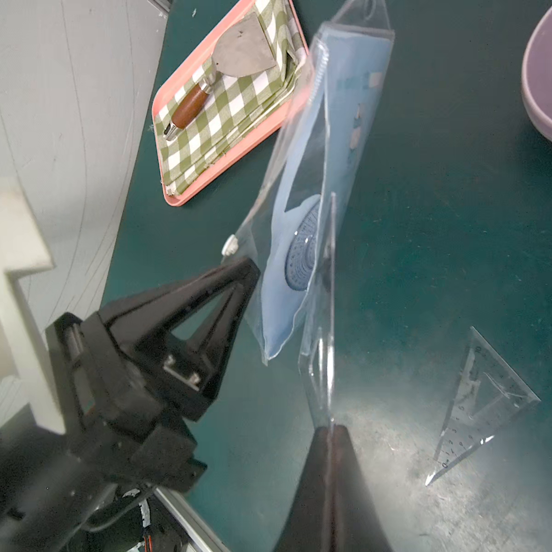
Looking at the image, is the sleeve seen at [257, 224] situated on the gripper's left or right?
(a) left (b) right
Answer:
(a)
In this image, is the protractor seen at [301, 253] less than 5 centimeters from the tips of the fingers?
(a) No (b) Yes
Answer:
(a)
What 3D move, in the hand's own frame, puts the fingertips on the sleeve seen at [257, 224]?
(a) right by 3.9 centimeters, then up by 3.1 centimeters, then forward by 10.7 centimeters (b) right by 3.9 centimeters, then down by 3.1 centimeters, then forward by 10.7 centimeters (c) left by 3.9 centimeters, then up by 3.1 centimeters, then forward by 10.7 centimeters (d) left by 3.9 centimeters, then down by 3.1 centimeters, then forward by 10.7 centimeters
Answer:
(c)
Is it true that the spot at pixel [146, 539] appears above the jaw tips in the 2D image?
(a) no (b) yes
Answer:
(a)
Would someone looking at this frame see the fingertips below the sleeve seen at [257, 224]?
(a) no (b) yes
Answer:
(b)
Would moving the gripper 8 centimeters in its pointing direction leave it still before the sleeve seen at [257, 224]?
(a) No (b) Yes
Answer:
(b)
